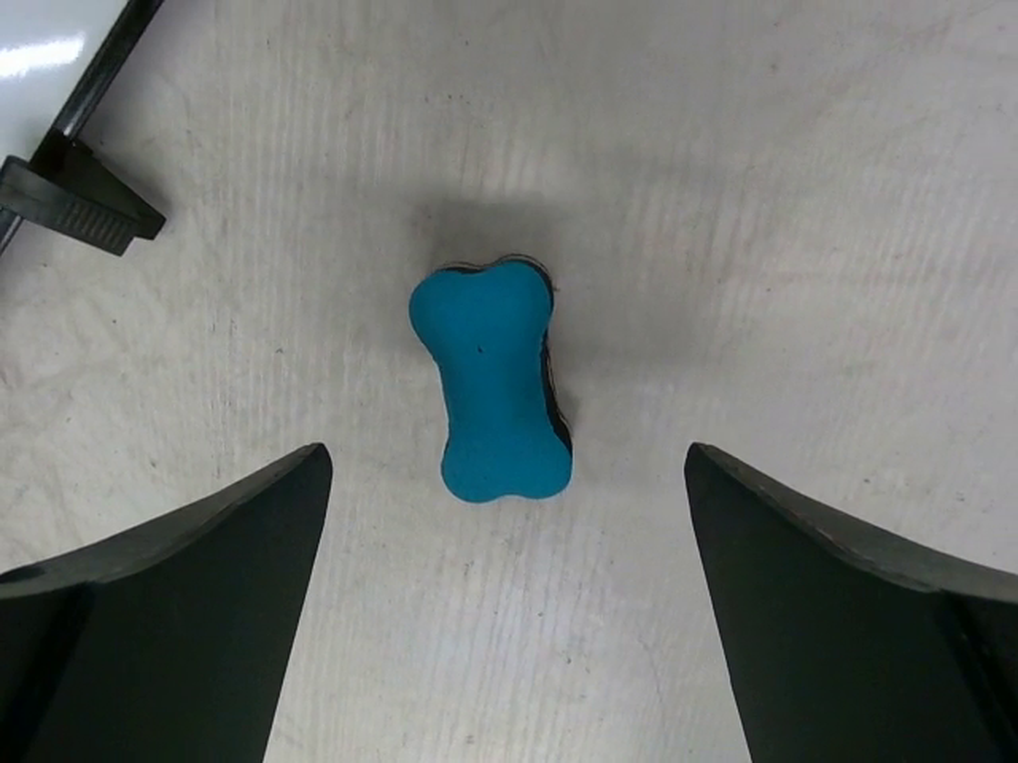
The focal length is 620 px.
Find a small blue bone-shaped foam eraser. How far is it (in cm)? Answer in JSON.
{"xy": [482, 318], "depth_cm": 17.1}
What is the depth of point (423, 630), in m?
0.235
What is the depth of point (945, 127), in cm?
16.6
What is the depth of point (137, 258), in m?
0.198
